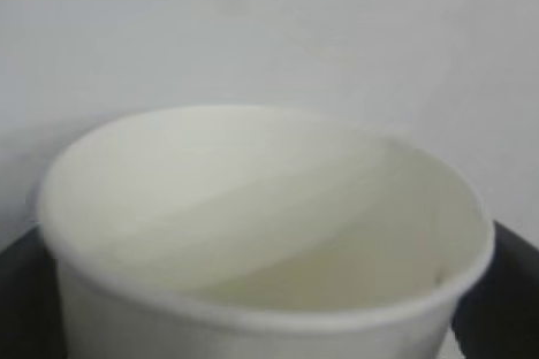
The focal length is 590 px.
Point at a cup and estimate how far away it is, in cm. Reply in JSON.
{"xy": [256, 256], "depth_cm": 13.5}
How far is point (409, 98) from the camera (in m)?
0.130
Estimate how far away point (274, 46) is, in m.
0.124
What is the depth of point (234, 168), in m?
0.132
